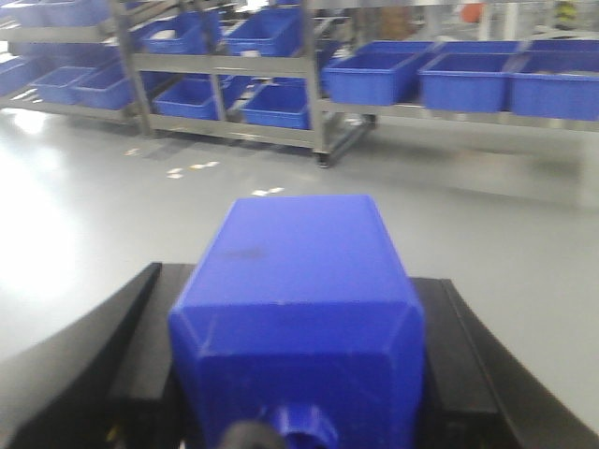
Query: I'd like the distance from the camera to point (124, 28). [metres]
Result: 2.892 m
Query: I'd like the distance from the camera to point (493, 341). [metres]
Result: 0.106 m
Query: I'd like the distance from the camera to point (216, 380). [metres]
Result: 0.080 m
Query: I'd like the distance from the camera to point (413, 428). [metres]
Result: 0.086 m
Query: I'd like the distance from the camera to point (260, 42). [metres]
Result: 2.434 m
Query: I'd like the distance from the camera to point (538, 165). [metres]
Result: 2.267 m
